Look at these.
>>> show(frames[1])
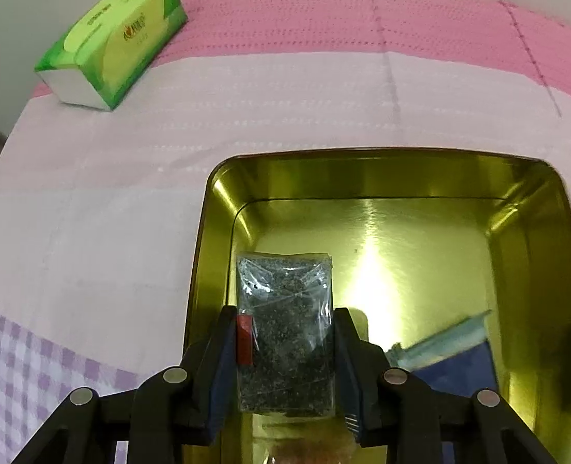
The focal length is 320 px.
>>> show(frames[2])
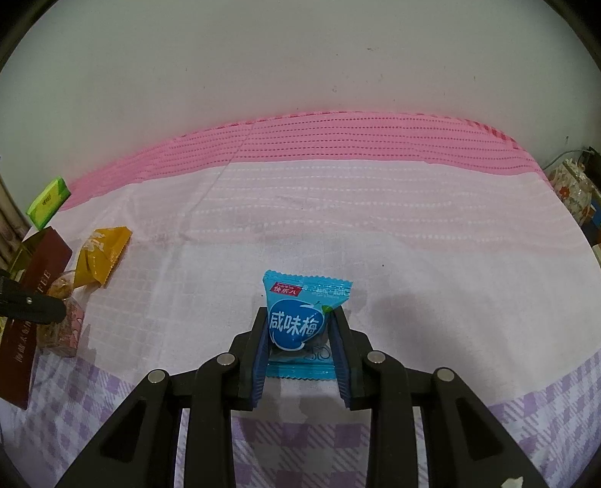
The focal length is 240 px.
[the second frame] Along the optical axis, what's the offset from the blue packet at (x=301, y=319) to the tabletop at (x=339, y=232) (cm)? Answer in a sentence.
The gap is 6.5 cm.
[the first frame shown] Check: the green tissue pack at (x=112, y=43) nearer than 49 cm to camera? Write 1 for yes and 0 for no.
1
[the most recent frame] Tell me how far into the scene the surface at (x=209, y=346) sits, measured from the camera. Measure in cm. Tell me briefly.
About 12.0 cm from the camera.
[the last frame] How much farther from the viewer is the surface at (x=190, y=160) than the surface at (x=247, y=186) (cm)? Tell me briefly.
Approximately 6.9 cm.
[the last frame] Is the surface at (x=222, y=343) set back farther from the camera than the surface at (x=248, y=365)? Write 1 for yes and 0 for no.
1
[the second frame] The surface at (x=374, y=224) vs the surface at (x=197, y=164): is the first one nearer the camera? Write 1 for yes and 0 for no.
1
